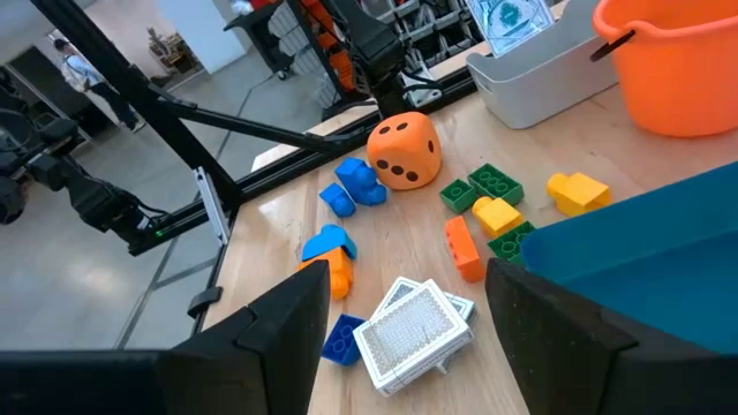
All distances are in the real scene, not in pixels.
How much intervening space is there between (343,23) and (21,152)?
58.8 cm

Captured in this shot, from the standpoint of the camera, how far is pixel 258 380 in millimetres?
56

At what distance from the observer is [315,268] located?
9.8cm

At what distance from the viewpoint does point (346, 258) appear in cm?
46.2

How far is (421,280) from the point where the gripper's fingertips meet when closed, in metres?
0.30

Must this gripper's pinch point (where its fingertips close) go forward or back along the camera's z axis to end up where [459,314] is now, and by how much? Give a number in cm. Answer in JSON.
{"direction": "forward", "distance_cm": 22.4}

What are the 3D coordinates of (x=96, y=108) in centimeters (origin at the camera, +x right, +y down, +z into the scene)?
(-389.3, -143.9, 523.0)

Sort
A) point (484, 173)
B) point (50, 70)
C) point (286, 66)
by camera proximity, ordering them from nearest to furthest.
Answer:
1. point (484, 173)
2. point (286, 66)
3. point (50, 70)

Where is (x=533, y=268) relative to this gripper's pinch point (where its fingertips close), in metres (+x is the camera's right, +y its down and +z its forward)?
(0.124, 0.029, 0.196)

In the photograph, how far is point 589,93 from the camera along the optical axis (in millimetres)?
485

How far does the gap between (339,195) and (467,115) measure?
0.803 feet

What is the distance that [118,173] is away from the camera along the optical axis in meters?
4.48

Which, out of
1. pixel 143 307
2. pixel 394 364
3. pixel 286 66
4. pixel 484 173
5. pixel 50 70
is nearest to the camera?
pixel 394 364

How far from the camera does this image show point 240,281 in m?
0.56

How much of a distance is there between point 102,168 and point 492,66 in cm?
585.7

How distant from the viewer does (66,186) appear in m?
0.68

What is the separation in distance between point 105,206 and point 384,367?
0.68 meters

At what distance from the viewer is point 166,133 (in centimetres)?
63.0

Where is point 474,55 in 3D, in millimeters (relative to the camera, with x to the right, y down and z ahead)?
(157, -232, 556)

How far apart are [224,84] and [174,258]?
10.799 ft

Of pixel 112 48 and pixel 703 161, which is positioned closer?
pixel 703 161

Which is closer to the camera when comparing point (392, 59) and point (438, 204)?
point (438, 204)

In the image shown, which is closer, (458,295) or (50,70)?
(458,295)

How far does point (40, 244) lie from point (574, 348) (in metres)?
5.45

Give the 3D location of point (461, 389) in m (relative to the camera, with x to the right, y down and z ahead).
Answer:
(0.076, 0.148, 0.306)

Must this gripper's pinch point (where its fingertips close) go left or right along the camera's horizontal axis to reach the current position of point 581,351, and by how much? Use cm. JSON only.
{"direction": "right", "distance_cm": 2.6}

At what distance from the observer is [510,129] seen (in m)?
0.52
